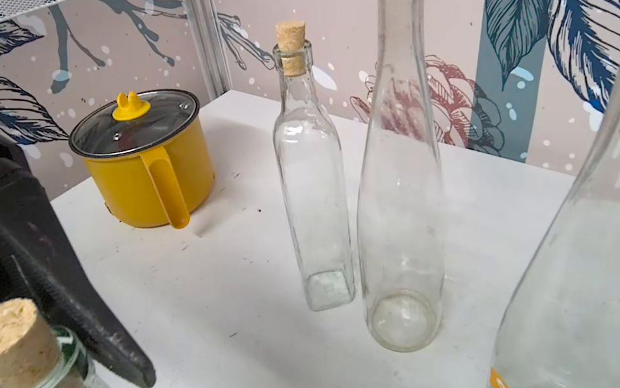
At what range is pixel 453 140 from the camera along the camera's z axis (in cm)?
70.4

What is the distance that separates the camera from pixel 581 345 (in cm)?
21.5

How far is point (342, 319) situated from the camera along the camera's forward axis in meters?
0.456

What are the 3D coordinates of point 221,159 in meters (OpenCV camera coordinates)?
(-0.147, -0.053, 0.734)

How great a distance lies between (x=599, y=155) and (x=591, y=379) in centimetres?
11.0

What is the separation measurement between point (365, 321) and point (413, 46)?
0.890 ft

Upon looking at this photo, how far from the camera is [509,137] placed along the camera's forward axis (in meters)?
0.647

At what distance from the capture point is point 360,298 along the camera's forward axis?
47.6 centimetres

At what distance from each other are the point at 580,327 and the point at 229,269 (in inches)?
15.59

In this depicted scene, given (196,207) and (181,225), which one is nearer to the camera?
(181,225)

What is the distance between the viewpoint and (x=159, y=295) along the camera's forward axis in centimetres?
51.7

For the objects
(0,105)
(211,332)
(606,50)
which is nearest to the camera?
(211,332)

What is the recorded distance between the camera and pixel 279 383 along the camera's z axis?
16.16 inches

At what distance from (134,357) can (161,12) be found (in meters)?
0.820

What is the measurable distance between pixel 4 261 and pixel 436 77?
62.5 centimetres

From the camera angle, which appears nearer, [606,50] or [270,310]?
[270,310]

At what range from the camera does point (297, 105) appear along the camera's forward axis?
351mm

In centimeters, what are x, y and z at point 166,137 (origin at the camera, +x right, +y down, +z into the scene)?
(-17.7, -6.5, 54.6)

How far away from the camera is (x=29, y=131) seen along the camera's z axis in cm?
71.9

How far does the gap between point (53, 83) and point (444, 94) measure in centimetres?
63.4

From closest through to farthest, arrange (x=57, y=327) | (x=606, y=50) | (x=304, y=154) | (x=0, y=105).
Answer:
(x=57, y=327), (x=304, y=154), (x=606, y=50), (x=0, y=105)

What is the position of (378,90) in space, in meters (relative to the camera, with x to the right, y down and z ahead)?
(0.047, -0.066, 0.301)

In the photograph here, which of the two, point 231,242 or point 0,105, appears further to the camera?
point 0,105
